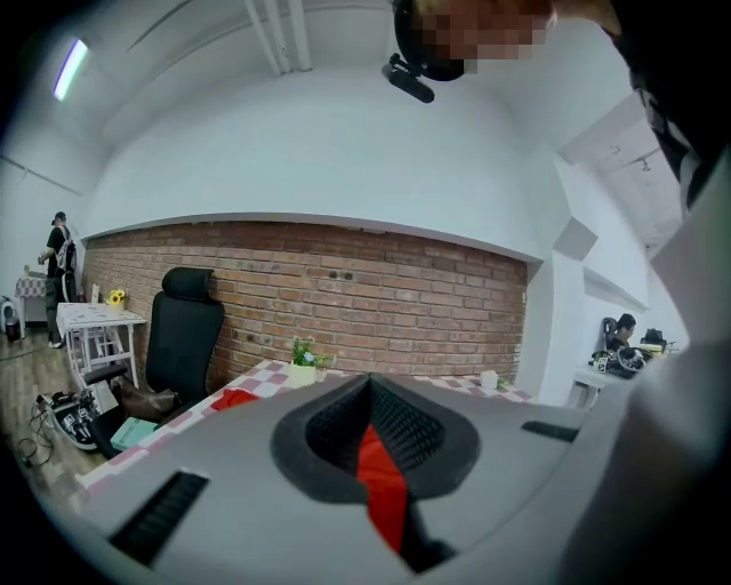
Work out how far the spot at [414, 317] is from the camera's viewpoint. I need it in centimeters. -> 79.0
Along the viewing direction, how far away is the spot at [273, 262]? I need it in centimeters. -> 76.5
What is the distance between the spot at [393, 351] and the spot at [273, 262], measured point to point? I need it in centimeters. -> 71.2
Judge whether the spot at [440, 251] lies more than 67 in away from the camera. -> no
